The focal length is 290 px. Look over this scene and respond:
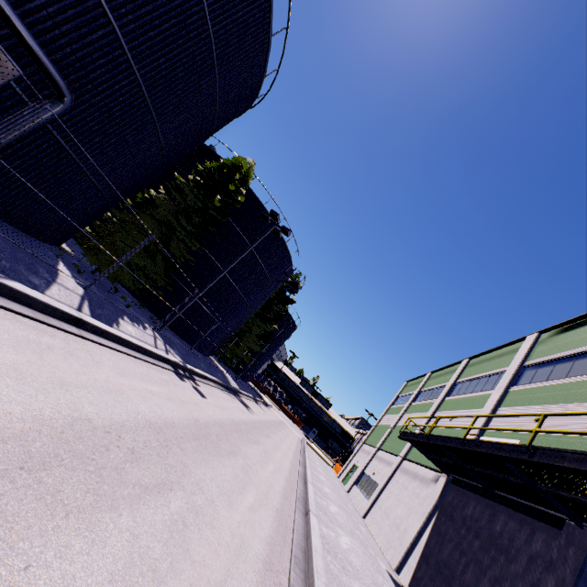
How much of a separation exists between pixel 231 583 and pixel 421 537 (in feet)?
46.4

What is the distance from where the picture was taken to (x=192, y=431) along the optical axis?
766 centimetres

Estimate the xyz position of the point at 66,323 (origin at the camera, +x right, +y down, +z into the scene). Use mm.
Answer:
(-5142, 675, 6648)

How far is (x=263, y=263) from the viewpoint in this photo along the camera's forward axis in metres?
26.3

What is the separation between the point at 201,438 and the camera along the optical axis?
25.5ft

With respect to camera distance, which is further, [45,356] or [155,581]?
[45,356]

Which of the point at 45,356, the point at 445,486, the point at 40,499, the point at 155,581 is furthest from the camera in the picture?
the point at 445,486

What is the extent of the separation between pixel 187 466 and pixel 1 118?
9.77m

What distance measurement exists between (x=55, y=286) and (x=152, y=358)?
12.1 feet

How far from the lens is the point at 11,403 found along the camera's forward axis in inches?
135

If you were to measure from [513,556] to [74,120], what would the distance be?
748 inches

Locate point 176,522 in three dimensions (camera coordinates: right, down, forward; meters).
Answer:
(-1.62, 3.16, 4.05)

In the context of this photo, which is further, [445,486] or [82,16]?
[445,486]

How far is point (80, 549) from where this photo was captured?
8.66 ft

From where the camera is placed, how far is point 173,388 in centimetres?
973

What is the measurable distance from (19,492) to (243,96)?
16.3 metres

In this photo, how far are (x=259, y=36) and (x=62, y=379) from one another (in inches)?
550

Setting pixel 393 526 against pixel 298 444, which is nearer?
pixel 393 526

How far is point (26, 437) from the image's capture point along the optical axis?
320 centimetres

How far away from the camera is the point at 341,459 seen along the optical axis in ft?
226

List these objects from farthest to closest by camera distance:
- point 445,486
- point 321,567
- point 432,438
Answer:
point 445,486, point 432,438, point 321,567

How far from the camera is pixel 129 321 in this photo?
12.8 m

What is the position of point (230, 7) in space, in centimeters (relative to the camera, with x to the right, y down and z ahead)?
(-218, -989, 1016)
